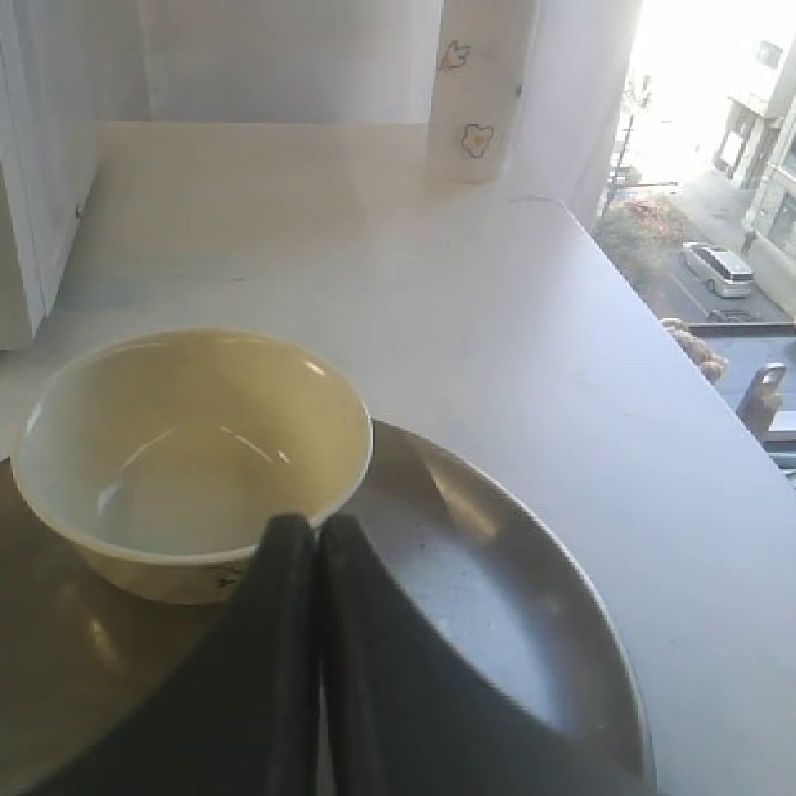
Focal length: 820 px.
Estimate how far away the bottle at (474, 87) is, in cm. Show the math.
Actual size: about 6.3 cm
Edge pixels: (435, 82), (522, 93)
Size in pixels = sqrt((522 - 435)^2 + (93 - 82)^2) = 88 px
Distance from the camera = focal length * actual size / size in pixels = 820 * 6.3 / 88 = 58.7 cm
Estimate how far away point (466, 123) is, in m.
0.610
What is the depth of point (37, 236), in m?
0.412
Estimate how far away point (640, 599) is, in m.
0.319
